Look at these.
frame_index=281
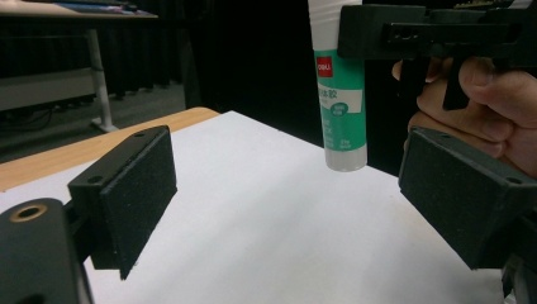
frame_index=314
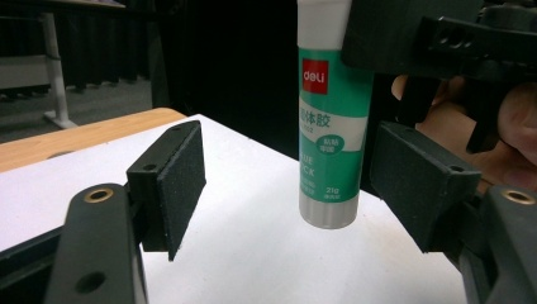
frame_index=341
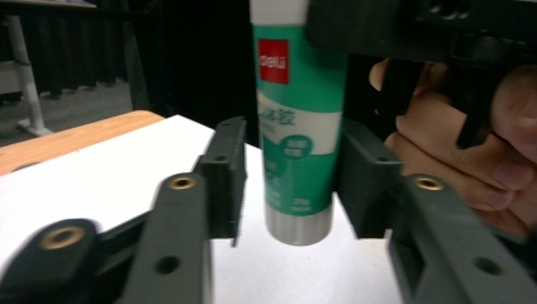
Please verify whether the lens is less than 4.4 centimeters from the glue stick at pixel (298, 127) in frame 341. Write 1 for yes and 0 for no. 0
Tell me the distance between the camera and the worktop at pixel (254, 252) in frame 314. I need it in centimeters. 28.6
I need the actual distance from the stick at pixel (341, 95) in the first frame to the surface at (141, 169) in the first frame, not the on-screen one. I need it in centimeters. 10.3
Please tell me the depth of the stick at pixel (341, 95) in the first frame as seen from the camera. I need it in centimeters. 14.1
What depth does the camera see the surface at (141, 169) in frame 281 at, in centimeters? 7.8
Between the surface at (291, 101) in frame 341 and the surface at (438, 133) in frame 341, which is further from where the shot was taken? surface at (438, 133) in frame 341
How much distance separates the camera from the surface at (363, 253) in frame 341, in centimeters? 30.5
